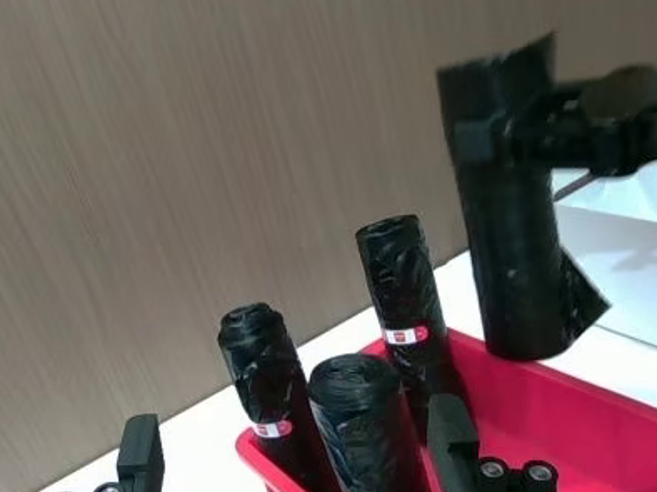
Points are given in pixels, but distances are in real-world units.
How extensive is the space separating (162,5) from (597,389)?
41.4 cm

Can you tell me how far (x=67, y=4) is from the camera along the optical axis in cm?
47.2

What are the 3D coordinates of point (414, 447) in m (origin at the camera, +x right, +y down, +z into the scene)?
(0.040, 0.095, 0.320)

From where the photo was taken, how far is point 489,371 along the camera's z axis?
45.8cm

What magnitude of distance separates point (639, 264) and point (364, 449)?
294 millimetres

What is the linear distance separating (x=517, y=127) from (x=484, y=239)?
0.062 m

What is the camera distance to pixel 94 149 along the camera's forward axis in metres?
0.507

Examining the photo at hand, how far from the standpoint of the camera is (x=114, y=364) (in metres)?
0.556

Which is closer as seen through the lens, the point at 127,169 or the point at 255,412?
the point at 255,412

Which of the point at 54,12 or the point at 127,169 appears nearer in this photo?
the point at 54,12

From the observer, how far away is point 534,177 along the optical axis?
12.24 inches

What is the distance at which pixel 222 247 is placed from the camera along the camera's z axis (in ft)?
1.928

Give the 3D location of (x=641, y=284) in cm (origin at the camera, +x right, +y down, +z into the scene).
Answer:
(22.8, 2.7, 50.3)

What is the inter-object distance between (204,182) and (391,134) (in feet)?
0.664

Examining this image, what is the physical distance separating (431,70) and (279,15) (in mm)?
179

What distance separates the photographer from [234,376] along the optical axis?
38.8 centimetres

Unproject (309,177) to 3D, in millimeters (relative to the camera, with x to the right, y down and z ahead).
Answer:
(-19, -65, 620)

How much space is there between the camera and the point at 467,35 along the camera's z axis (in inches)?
26.78

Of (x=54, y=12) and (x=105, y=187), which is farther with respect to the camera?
(x=105, y=187)

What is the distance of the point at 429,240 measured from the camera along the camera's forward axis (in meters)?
0.719

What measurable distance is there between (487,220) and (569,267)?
61 millimetres

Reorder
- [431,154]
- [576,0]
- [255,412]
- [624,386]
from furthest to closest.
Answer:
[576,0] → [431,154] → [624,386] → [255,412]

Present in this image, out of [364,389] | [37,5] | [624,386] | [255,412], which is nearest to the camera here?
[364,389]
